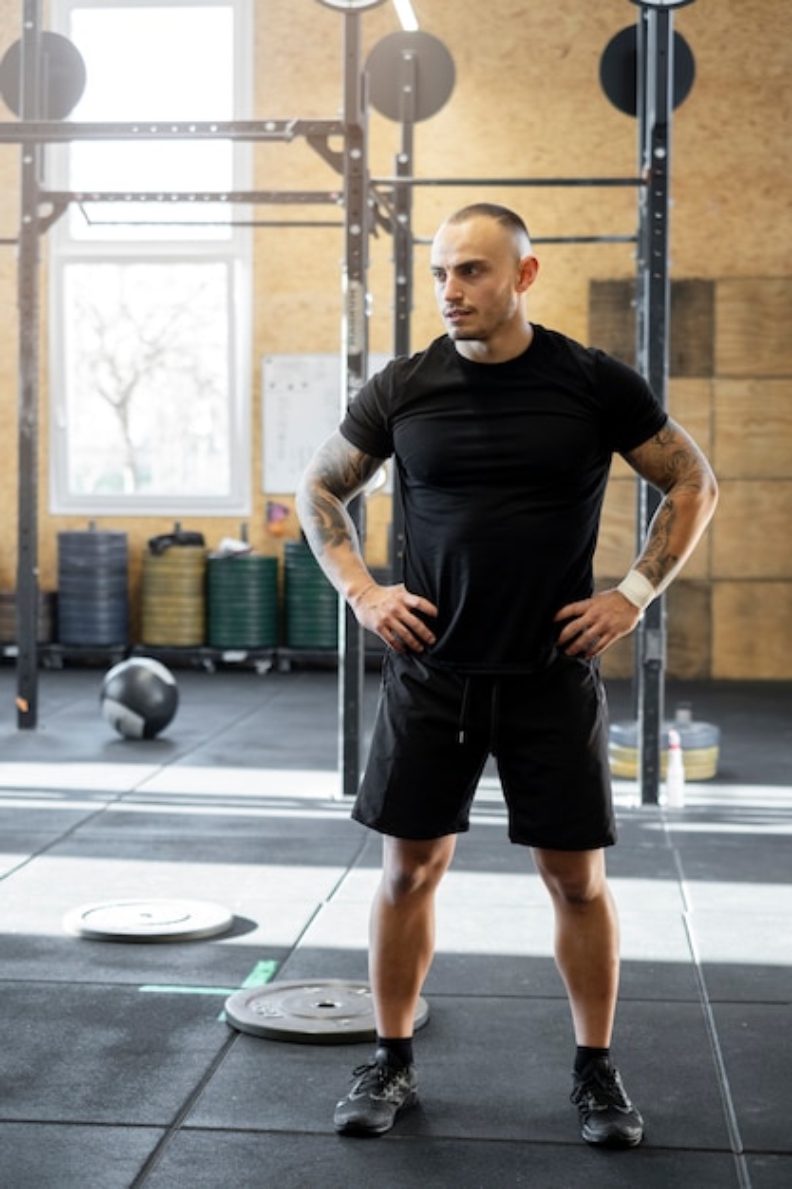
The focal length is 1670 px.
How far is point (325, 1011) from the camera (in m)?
3.06
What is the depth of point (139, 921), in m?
3.75
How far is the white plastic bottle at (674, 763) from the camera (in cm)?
539.5
